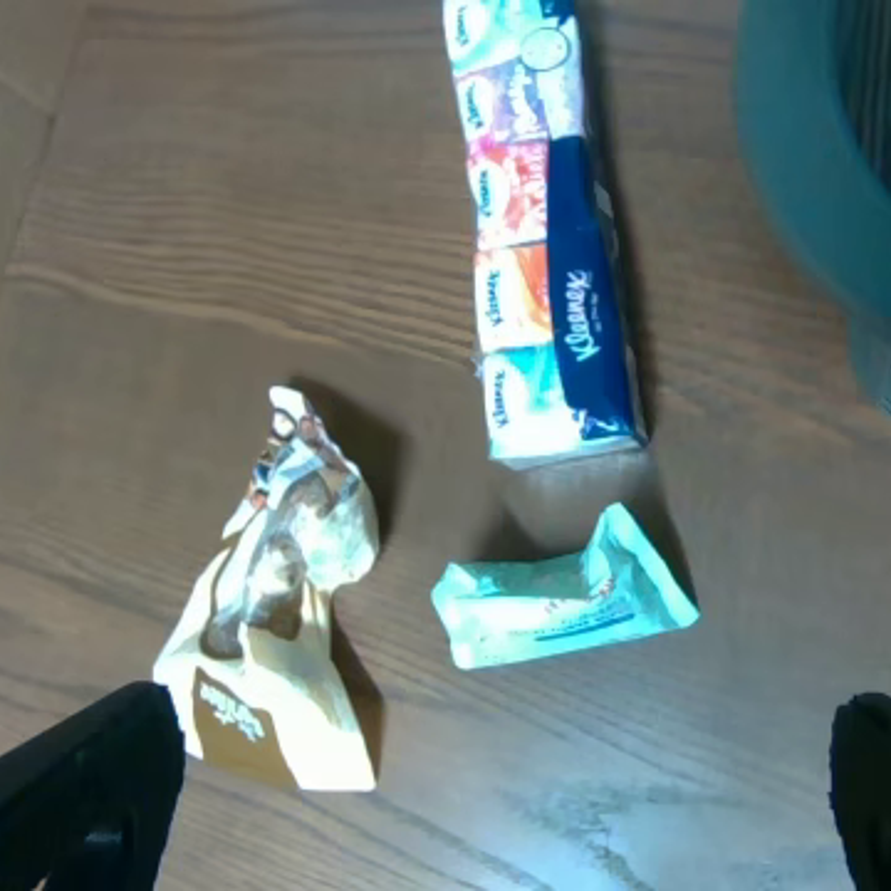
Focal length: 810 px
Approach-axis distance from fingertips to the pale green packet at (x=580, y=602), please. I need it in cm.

23.3 centimeters

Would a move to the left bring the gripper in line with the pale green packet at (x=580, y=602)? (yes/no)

no

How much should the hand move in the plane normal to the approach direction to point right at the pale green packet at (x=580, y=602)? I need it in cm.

right 3.5 centimeters, then down 15.7 centimeters

